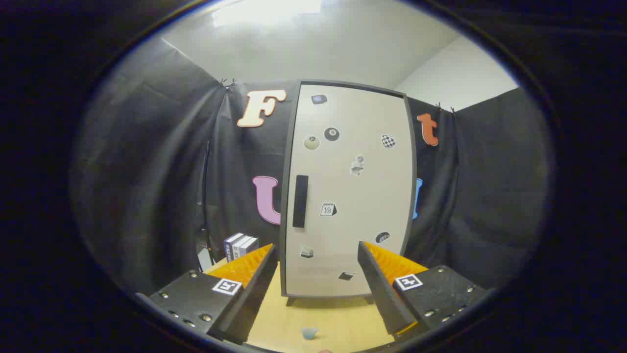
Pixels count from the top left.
dist the point at (342, 277) to the cabinet at (350, 191)	31.0 centimetres.
the point at (298, 203) z-depth	39.6 centimetres.
the point at (342, 277) depth (from camera)	41.0 centimetres.
depth separation the cabinet at (350, 191) to the point at (368, 66)	83.8 centimetres.
camera depth of the dark vertical handle at (300, 201)	39.6 centimetres.
distance from camera to the point at (335, 72)	144.3 centimetres.
